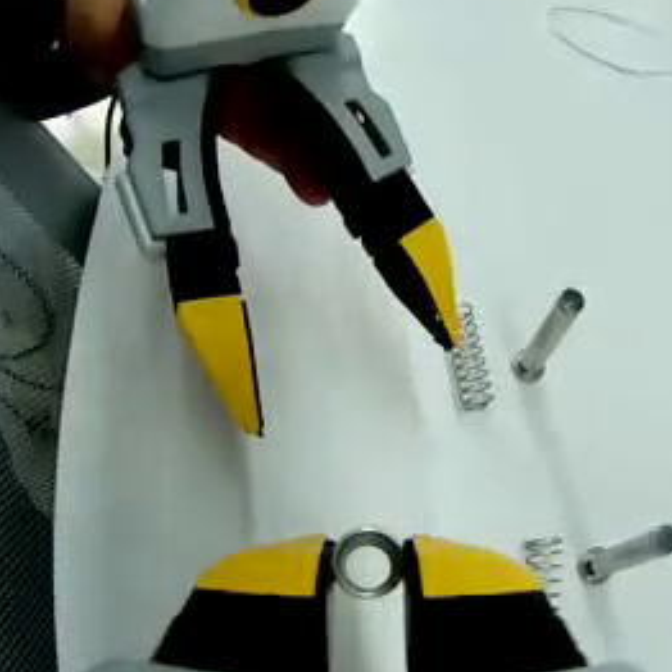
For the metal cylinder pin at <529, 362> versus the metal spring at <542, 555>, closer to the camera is the metal spring.
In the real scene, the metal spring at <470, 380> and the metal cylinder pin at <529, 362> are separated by thirty millimetres, point to point.
